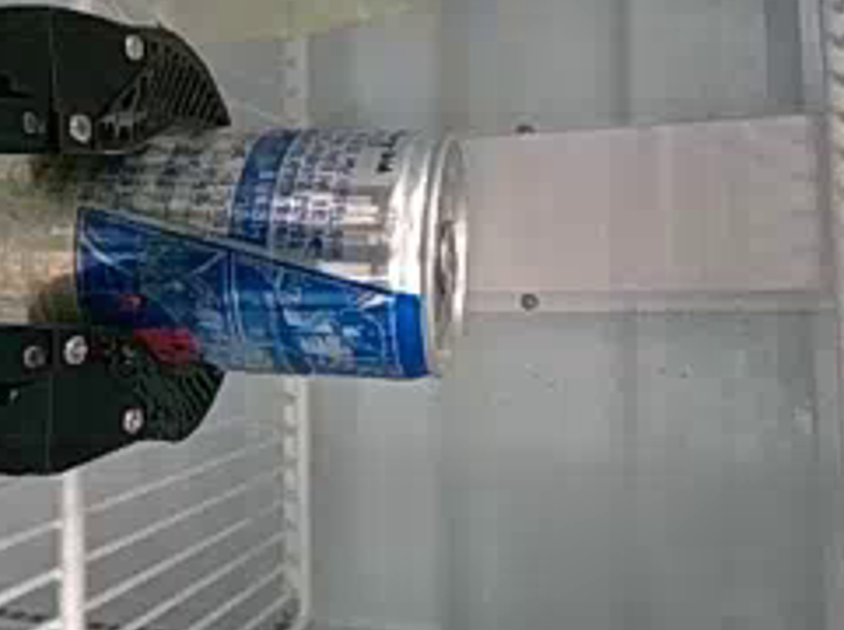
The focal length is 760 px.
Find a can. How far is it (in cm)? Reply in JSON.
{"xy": [257, 246], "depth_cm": 14.0}
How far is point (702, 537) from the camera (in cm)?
38.1
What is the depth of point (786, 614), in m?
0.368
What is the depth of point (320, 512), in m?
0.436
